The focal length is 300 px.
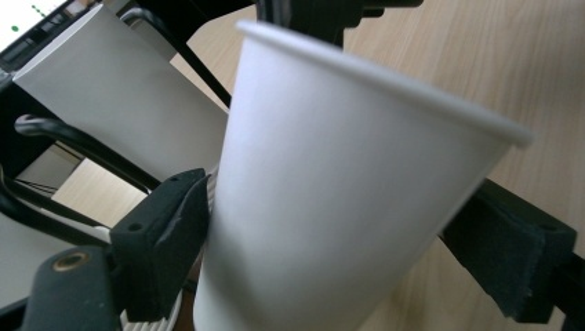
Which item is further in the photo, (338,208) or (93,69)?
(93,69)

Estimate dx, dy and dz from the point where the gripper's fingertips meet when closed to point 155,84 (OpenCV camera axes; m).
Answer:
(-0.079, -0.047, 0.036)

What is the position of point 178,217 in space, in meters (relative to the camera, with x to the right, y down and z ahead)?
(-0.025, 0.012, 0.067)

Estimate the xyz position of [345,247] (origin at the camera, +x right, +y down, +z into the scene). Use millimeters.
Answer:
(13, 20, 71)

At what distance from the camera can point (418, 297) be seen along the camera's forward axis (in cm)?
13.5

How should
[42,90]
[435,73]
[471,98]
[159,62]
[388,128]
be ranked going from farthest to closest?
[435,73]
[471,98]
[159,62]
[42,90]
[388,128]

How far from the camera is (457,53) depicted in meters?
0.21

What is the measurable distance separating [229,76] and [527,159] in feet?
1.06

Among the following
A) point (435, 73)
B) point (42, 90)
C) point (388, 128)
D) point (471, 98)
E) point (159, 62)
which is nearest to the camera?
point (388, 128)

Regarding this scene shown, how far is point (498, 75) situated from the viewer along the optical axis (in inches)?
7.28

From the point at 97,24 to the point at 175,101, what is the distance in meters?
0.05

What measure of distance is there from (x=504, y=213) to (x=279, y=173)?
5.1 centimetres

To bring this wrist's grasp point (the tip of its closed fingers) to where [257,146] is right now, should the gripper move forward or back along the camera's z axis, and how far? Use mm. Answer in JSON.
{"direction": "back", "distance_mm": 43}

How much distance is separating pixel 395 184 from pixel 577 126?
147 millimetres

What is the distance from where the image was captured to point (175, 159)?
0.16m

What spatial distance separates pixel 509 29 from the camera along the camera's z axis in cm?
20.3

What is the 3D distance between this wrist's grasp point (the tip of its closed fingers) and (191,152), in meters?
0.09

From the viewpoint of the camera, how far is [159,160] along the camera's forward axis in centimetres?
15.9

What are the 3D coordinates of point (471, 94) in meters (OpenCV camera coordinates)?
(0.113, -0.044, 0.186)

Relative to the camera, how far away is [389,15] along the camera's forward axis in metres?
0.28

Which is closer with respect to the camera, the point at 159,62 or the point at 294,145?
the point at 294,145

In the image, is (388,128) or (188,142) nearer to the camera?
(388,128)

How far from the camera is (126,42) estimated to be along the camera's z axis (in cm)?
14.1

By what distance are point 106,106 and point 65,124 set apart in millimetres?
19

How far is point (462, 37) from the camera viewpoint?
0.719ft

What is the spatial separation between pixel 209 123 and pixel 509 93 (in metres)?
0.18

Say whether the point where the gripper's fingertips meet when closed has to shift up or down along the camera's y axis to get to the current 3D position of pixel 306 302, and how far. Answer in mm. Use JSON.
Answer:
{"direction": "down", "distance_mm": 31}
